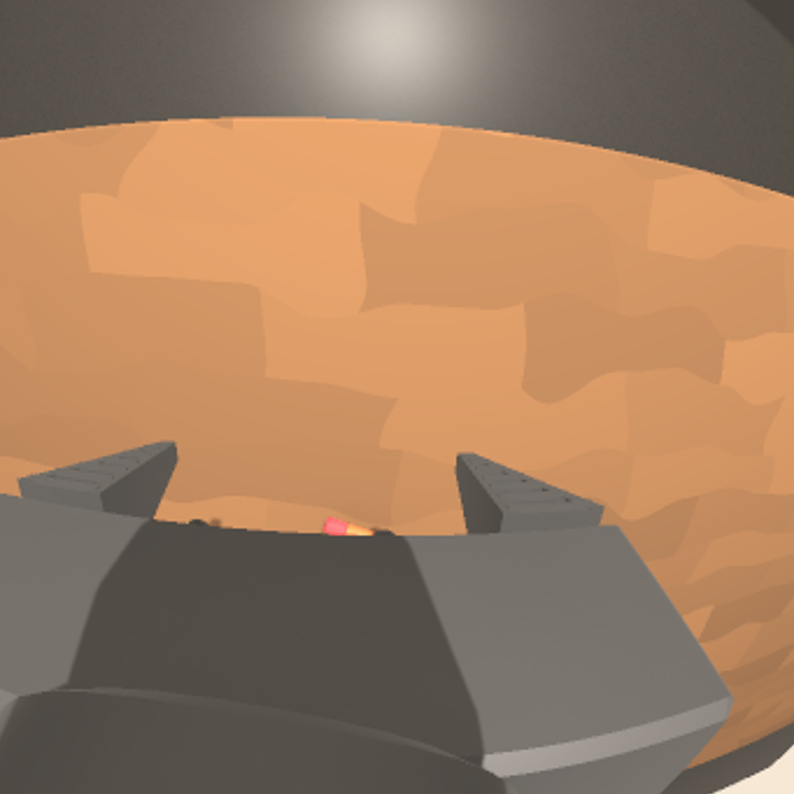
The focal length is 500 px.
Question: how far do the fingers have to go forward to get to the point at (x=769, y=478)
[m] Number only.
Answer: 0.114

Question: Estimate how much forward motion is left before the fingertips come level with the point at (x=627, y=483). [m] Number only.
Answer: 0.113

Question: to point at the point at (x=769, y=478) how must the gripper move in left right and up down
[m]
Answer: 0.317 right / 0.099 down

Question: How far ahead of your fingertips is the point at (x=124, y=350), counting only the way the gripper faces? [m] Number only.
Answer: 0.110

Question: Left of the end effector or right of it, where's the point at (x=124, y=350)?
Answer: left

